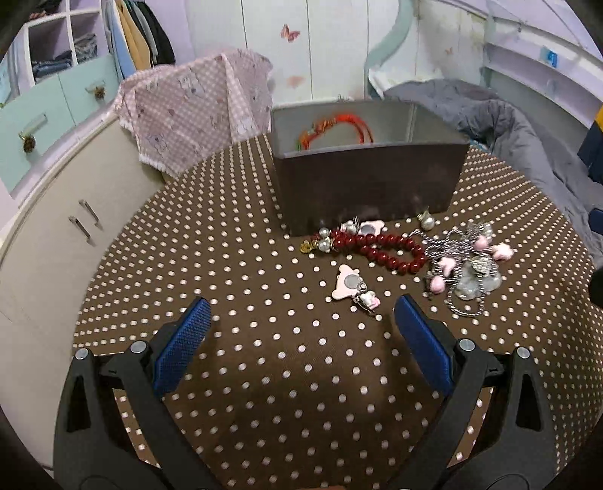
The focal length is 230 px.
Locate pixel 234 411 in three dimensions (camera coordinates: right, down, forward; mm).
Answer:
(-36, 94, 93)

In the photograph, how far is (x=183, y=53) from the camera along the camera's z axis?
94.1 centimetres

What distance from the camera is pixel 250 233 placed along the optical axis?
7.04 inches

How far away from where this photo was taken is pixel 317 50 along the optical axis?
3.796 ft

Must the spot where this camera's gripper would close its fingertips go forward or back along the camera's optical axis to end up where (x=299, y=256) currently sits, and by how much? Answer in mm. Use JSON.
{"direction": "forward", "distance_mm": 30}

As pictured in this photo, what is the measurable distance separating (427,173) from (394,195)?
0.099ft

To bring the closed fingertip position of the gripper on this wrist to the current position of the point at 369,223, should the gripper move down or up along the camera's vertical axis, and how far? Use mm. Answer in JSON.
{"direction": "up", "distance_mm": 42}

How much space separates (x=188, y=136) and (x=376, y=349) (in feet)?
3.096

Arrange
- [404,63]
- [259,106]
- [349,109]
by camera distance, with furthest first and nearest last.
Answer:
[404,63] → [259,106] → [349,109]

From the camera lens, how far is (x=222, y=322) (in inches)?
5.13

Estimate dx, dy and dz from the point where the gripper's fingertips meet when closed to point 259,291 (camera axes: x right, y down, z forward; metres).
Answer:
(-0.027, 0.003, 0.014)

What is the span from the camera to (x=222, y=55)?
0.598 meters

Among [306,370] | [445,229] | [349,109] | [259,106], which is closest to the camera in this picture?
[306,370]

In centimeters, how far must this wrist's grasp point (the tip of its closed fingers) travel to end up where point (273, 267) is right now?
3.4

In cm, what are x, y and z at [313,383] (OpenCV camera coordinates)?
(0.6, 7.8, 10.3)

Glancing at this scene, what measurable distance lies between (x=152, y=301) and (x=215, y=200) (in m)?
0.111

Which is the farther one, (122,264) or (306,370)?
(122,264)

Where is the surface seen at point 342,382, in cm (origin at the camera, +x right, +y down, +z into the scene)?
(2.1, 7.8, 10.2)

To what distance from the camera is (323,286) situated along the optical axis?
5.65 inches

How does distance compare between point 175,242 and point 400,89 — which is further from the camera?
point 400,89

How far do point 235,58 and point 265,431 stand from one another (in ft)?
3.503

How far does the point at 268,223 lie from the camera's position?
185mm

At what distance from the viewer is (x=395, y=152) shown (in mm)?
132

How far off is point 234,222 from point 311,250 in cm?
7.2

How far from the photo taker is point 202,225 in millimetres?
190

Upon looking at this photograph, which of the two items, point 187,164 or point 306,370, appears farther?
point 187,164

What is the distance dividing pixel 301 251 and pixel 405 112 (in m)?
0.172
